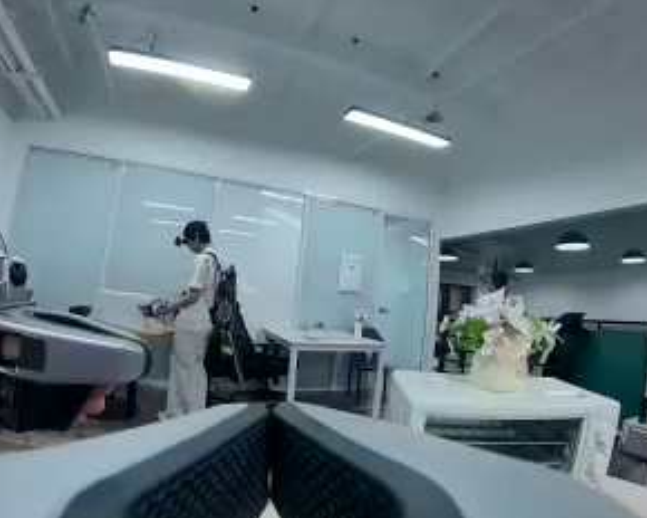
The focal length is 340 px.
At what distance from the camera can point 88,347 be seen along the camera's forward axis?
16.0cm

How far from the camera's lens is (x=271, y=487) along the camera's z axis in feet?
0.336

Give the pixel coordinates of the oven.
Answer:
(507, 420)

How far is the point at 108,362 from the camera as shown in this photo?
0.168 metres

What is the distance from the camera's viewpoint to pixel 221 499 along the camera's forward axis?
0.267ft

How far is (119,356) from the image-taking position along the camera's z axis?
17.3cm

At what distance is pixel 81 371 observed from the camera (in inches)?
6.16
